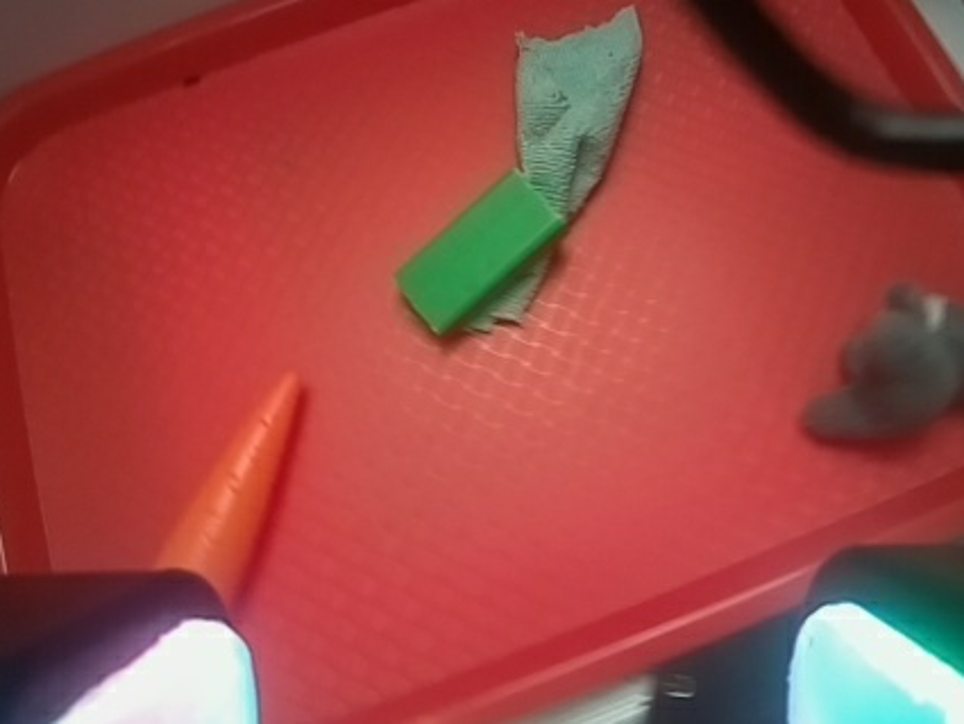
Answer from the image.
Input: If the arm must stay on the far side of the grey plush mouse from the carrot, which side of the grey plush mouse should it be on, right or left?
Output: right
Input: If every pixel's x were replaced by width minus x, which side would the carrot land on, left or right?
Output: right
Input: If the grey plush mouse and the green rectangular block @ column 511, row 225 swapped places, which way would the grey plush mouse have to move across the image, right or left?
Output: left
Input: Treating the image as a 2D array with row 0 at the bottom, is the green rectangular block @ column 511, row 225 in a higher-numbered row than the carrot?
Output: yes
